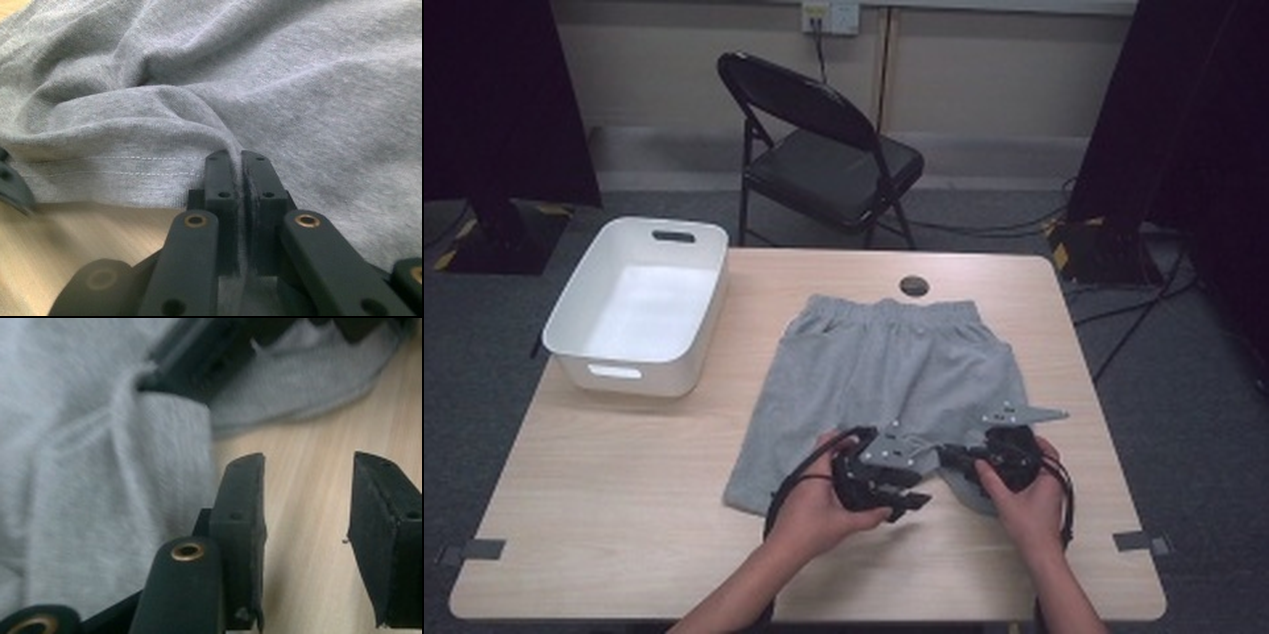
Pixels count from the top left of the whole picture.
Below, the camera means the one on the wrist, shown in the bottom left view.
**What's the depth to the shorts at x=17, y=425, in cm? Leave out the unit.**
16.2

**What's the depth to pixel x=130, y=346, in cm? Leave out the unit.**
18.1

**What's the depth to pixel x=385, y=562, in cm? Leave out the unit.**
7.5

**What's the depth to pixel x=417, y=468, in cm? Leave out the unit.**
15.1

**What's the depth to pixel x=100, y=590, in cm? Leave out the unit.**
11.3

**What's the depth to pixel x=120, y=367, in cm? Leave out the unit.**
17.7

